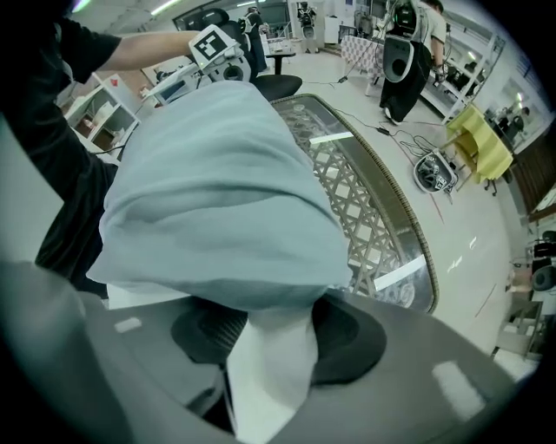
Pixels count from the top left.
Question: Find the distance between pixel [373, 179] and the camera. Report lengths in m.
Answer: roughly 0.213m

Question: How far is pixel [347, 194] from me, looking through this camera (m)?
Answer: roughly 0.219m

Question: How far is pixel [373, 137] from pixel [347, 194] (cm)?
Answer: roughly 137.8cm

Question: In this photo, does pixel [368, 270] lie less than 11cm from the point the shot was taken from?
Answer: no

